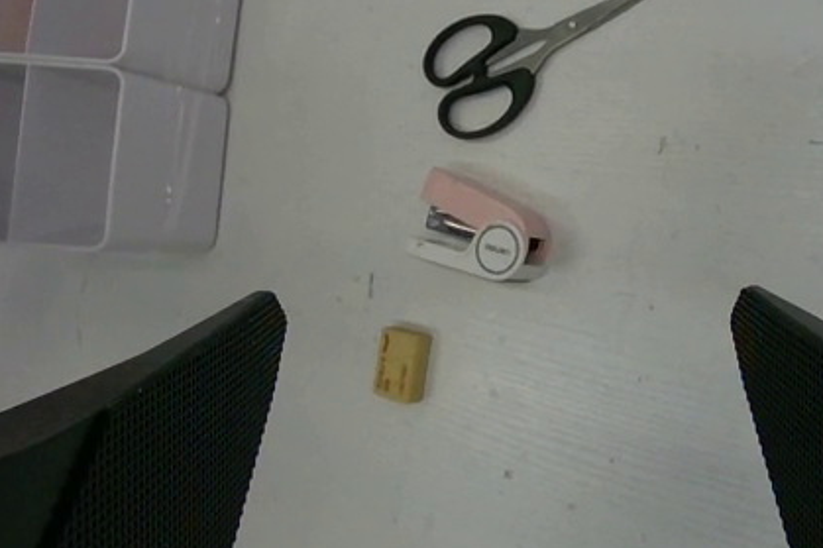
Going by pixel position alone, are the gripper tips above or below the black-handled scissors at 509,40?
below
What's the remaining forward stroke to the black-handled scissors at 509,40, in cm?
20.3 cm
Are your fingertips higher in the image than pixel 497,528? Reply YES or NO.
YES
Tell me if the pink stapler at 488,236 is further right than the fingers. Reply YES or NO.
NO
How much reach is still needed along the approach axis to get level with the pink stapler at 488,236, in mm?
115 mm
